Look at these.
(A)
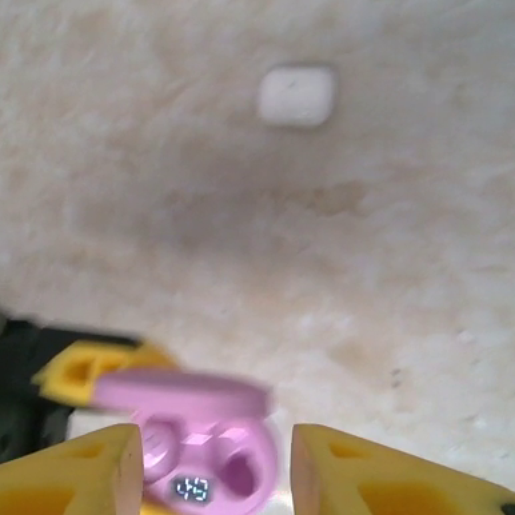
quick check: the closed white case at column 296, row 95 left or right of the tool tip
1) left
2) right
2)
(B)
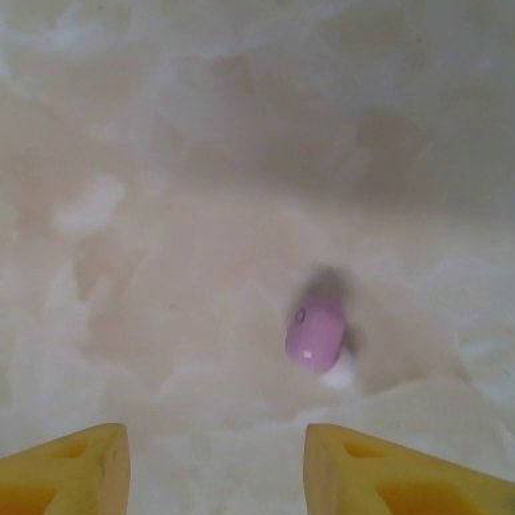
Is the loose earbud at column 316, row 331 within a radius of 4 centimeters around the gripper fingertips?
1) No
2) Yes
1)
